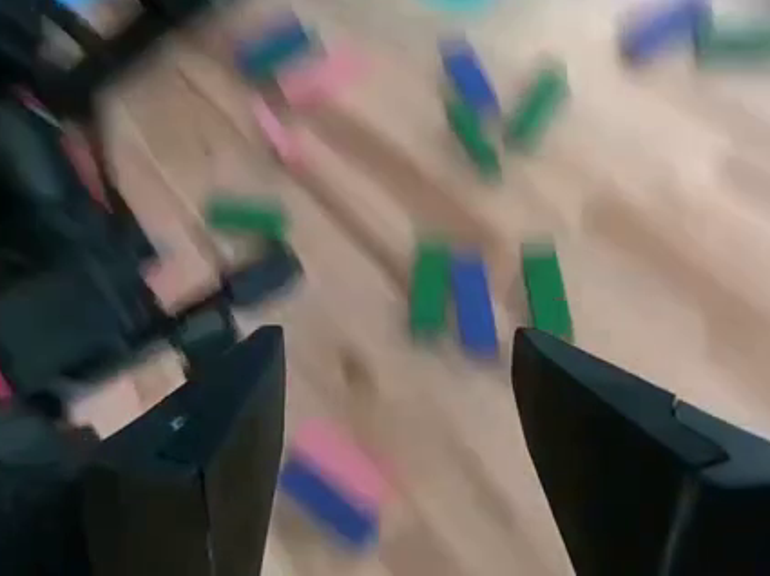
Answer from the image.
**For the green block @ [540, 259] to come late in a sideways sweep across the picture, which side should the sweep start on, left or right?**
Left.

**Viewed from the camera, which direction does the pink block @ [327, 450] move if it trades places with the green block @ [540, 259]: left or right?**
Right.

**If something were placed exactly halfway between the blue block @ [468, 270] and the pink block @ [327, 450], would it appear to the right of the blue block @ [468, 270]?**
No.

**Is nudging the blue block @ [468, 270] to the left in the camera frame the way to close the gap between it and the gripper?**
Yes.

